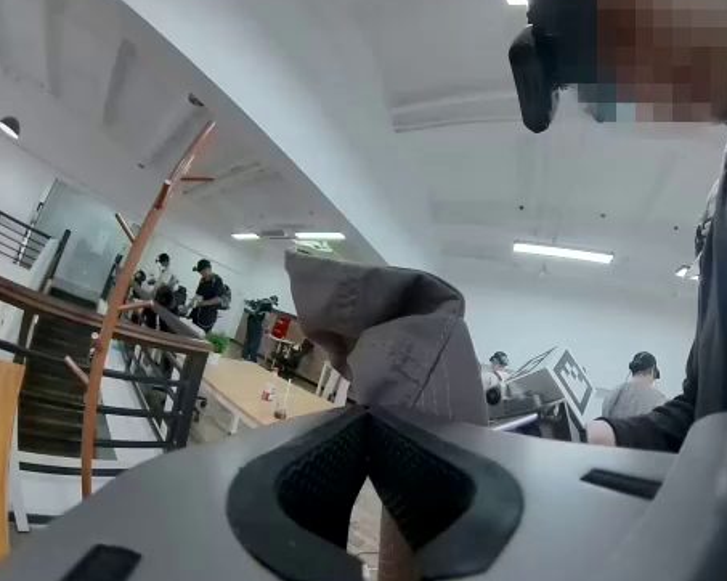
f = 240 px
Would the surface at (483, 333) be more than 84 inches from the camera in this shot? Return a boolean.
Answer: true
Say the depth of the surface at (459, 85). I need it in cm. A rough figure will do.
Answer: 150
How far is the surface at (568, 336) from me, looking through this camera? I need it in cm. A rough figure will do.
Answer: 274
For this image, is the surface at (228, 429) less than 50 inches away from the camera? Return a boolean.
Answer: false
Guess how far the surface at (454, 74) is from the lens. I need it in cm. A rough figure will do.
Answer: 143
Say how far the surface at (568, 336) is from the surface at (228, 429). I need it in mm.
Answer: 4326
